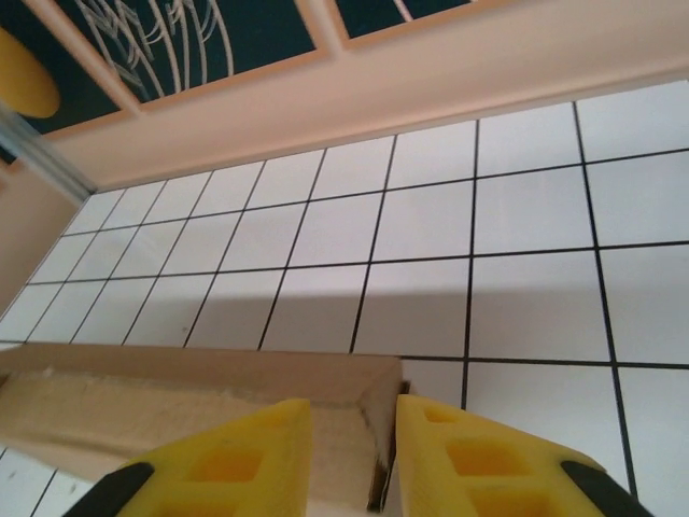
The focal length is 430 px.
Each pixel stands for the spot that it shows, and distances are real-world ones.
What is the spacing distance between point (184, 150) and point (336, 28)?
34.0 centimetres

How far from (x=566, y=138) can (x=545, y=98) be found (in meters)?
0.07

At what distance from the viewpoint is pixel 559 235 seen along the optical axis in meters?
0.36

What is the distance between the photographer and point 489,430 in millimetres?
73

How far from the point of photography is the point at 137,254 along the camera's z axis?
607mm

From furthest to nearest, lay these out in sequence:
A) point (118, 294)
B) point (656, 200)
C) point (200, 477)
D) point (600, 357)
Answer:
1. point (118, 294)
2. point (656, 200)
3. point (600, 357)
4. point (200, 477)

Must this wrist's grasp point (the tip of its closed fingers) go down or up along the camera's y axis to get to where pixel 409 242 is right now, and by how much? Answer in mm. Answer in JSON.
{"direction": "up", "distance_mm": 54}

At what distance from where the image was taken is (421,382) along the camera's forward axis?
335 mm

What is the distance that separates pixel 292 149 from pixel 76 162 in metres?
0.46

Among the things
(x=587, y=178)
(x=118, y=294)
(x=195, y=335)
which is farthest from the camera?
(x=118, y=294)

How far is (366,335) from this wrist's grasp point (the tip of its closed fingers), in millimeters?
289

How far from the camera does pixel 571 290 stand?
0.33 m

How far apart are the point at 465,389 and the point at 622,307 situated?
0.13 metres

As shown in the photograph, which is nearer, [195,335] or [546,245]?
[546,245]

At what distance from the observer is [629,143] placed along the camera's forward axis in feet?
1.28

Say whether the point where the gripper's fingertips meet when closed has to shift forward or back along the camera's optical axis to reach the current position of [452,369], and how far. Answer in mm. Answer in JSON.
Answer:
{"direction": "forward", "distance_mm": 238}

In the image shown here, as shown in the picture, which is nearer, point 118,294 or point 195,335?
point 195,335

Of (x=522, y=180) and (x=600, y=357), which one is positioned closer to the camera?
(x=600, y=357)

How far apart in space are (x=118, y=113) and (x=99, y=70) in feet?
0.24

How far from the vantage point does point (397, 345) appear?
1.188 feet

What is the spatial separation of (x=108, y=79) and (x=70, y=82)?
74mm

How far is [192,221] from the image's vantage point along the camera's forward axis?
1.974 feet

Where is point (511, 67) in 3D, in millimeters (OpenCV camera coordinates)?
(189, -220, 475)

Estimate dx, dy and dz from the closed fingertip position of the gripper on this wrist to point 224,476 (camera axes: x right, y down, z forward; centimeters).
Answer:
(-2.2, 0.2, -2.2)

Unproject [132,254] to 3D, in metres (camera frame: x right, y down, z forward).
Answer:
(-0.305, -0.012, 0.611)

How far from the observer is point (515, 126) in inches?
18.21

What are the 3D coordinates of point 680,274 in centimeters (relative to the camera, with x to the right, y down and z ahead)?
(24.6, 0.8, 30.7)
